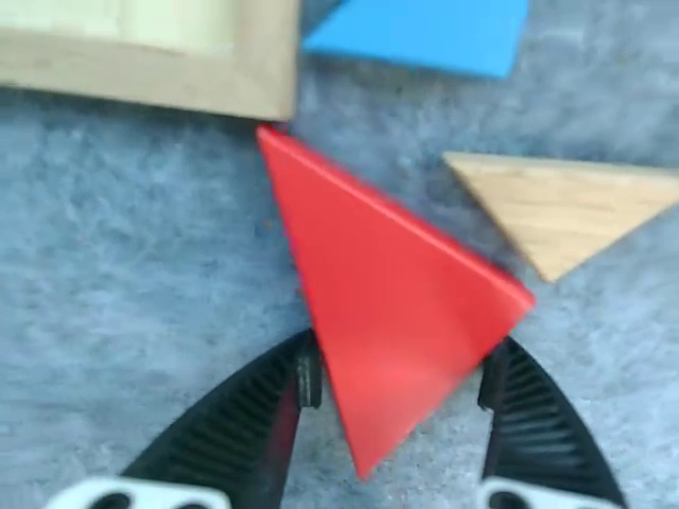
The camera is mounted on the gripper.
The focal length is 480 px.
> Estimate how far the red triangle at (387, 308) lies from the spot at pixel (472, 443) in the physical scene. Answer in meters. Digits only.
0.056
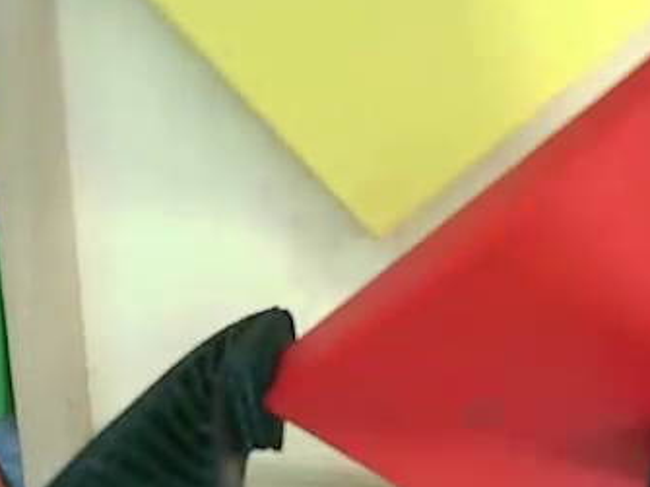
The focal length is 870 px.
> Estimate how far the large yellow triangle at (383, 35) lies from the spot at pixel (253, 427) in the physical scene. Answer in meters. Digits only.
0.059
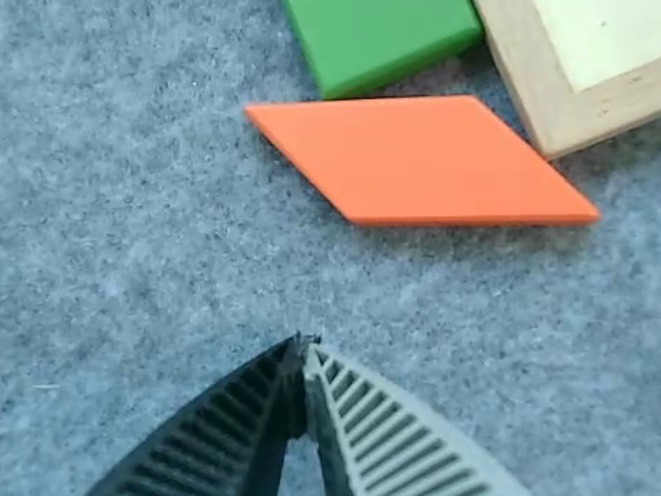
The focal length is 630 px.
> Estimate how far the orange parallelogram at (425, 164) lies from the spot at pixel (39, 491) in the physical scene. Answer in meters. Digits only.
0.115
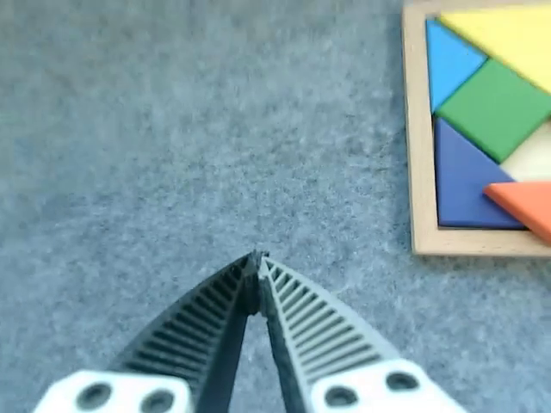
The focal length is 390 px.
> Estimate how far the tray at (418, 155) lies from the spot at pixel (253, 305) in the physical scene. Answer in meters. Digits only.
0.101
